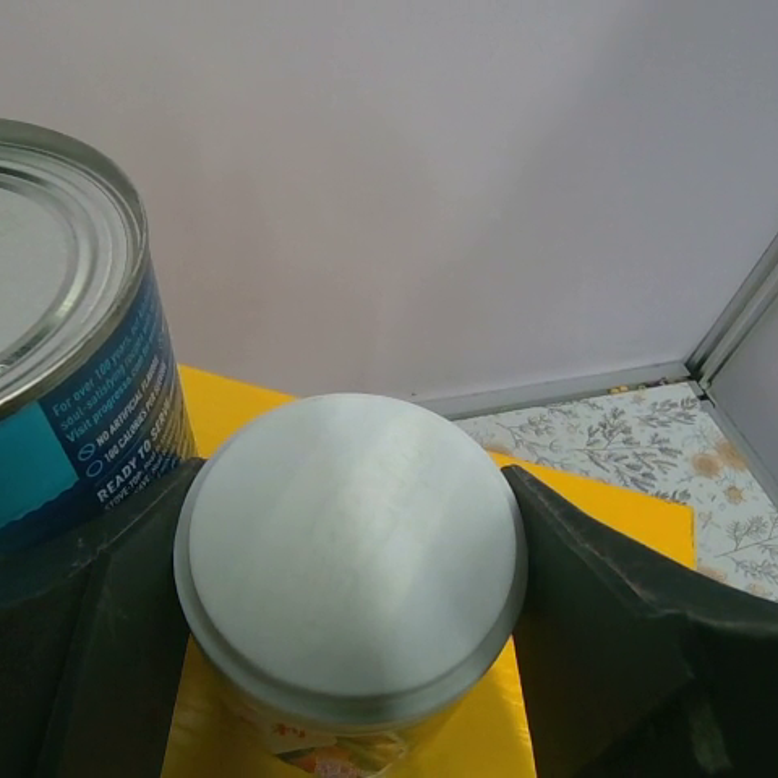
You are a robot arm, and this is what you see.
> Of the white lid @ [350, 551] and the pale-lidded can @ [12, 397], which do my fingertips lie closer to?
The white lid
